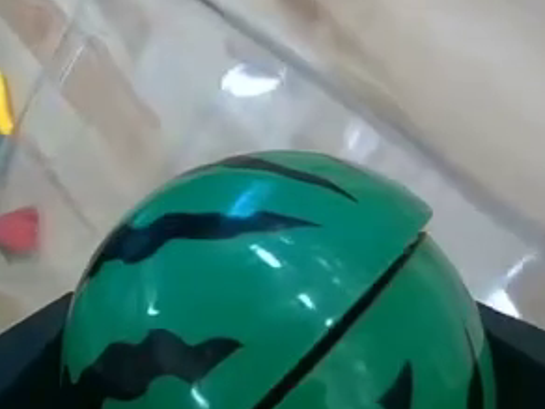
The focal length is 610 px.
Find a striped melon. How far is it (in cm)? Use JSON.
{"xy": [273, 355], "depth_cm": 6.7}
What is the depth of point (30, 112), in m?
0.455
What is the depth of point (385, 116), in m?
0.297
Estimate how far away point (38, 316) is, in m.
0.094
